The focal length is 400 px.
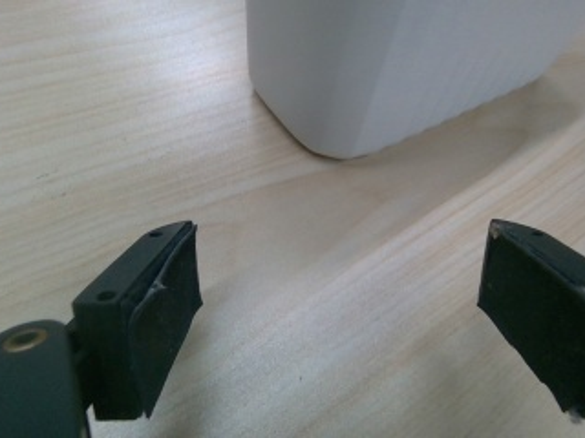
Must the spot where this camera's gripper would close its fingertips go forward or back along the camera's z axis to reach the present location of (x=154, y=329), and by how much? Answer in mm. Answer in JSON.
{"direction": "back", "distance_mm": 41}

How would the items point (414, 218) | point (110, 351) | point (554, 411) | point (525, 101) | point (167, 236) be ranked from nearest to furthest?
1. point (110, 351)
2. point (167, 236)
3. point (554, 411)
4. point (414, 218)
5. point (525, 101)

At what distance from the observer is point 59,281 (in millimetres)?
117

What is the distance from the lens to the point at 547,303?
72 mm

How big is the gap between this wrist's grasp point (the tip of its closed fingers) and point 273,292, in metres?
0.025

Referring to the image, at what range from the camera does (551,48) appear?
166 millimetres

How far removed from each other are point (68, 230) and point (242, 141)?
6.7 cm

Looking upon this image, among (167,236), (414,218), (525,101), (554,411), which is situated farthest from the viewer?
(525,101)

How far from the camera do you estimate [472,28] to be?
121 millimetres

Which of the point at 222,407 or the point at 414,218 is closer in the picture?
the point at 222,407

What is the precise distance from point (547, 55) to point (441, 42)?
0.289 feet

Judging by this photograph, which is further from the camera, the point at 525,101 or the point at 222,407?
the point at 525,101

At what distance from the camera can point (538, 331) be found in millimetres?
75

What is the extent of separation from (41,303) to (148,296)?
0.209ft

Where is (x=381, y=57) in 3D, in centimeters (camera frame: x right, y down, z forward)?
(2.5, -4.6, 11.1)

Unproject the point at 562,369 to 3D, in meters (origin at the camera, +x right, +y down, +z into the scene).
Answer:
(0.048, 0.027, 0.069)

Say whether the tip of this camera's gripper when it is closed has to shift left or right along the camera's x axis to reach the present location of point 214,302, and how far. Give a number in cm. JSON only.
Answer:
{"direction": "left", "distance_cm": 3.5}

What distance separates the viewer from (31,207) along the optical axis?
130 mm

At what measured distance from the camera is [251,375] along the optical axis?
0.350 ft

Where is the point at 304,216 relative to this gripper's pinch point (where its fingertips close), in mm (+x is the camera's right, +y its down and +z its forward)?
(-8, -8, 24)

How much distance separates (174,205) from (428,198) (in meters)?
0.091

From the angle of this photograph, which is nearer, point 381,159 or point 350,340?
point 350,340

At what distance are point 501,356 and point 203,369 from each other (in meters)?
0.086

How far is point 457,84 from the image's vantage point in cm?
14.4

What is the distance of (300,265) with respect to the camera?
126mm

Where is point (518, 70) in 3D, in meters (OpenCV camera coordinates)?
(0.096, -0.063, 0.165)

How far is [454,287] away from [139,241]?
9.6 cm
